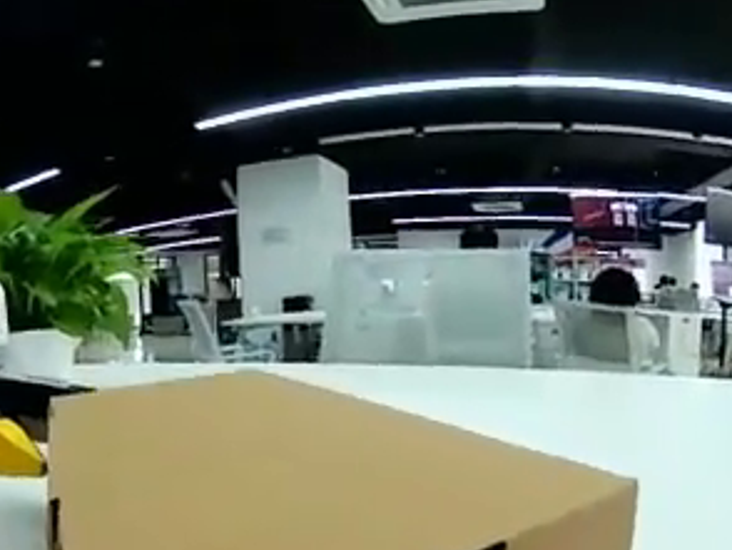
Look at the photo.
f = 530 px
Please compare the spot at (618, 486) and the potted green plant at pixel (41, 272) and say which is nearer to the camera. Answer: spot at (618, 486)
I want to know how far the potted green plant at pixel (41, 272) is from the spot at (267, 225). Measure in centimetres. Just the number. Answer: 458.1
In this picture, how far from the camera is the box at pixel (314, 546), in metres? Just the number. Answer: 0.101
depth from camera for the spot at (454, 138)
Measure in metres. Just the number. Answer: 5.169
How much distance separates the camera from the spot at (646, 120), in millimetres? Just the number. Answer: 4391
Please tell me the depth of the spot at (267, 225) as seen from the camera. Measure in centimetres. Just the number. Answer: 513.0
